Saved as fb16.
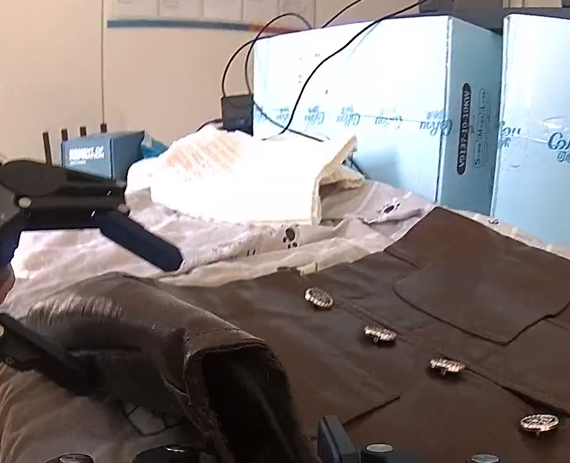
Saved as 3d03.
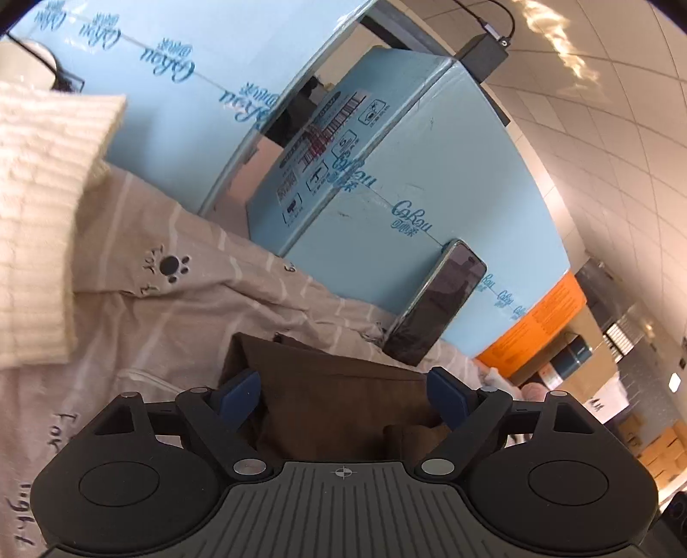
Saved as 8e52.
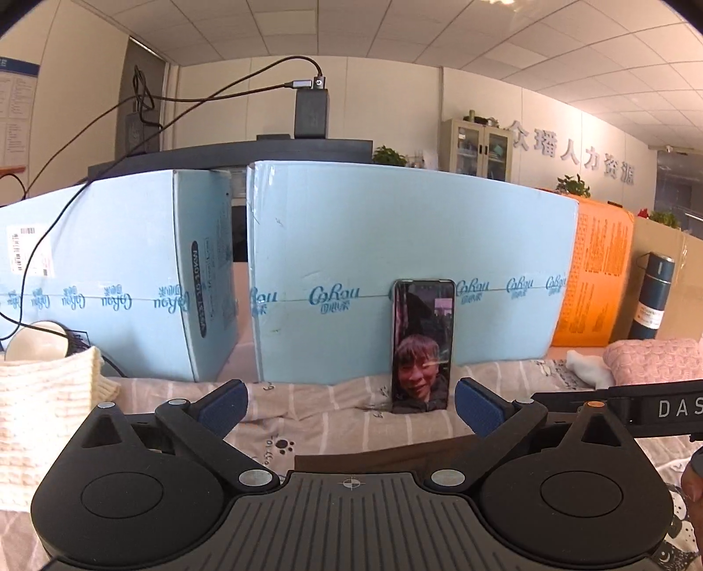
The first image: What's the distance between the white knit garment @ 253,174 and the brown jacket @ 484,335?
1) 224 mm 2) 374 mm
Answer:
2) 374 mm
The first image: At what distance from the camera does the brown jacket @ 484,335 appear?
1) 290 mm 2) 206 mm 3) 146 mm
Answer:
1) 290 mm
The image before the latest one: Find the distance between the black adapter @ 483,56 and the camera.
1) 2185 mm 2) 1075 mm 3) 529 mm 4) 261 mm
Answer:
4) 261 mm
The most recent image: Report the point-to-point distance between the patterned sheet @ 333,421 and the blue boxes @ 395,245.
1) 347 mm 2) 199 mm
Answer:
2) 199 mm
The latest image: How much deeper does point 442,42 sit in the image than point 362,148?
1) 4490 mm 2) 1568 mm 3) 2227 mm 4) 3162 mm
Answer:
3) 2227 mm
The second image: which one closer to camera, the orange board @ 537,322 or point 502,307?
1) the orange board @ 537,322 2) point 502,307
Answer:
2) point 502,307
